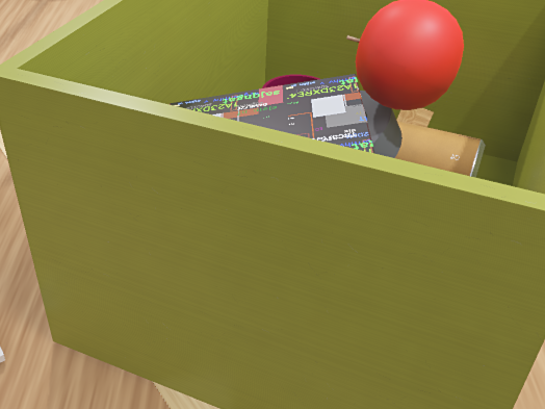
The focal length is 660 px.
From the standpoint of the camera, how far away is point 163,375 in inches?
17.52

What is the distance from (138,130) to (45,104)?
5.7 centimetres

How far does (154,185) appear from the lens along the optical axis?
343 mm

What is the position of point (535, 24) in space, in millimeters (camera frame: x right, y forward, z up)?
(233, 607, 160)

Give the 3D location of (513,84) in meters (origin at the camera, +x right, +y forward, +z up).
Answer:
(0.227, 0.645, 0.113)

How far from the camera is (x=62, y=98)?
1.087 ft

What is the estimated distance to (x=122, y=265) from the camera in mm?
393

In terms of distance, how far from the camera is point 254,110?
43.7 cm

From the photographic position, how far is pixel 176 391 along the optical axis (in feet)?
1.476

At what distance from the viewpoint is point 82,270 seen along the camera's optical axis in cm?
41.1

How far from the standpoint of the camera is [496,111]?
66.6 cm

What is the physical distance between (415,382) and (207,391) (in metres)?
0.148

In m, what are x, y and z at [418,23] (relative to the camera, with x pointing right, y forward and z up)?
(0.094, 0.437, 0.118)

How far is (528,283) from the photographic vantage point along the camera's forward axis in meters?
0.291
